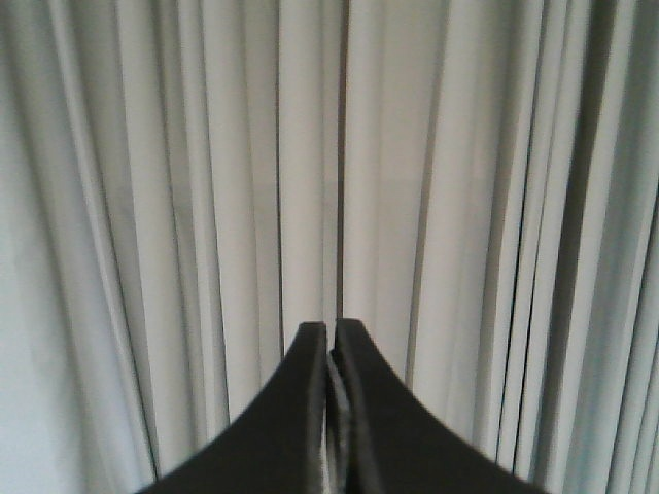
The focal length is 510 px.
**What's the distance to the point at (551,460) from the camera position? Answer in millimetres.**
996 millimetres

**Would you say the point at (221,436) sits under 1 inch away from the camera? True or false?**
False

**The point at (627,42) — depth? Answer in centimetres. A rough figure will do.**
74 centimetres

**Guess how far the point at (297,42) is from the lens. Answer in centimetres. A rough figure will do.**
73 centimetres

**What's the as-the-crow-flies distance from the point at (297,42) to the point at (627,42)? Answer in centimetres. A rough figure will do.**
48 centimetres

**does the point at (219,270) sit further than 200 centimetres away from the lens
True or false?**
False

